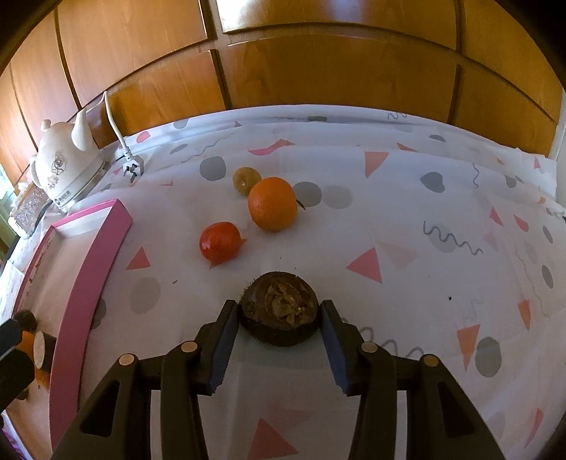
Using a camera frame where z increases straight out from the lens, is the z value of the small yellow-brown fruit at [247, 180] smaller than that of the dark brown fruit at [279, 313]?
No
Using screen coordinates where y increases downward, is the dy needed to move a cursor from the dark brown fruit at [279, 313] to the red fruit at [220, 241] positive or negative?
Negative
Suppose the image is a map with north at the top. Is the small yellow-brown fruit at [247, 180] north of the dark brown fruit at [279, 313]?
Yes
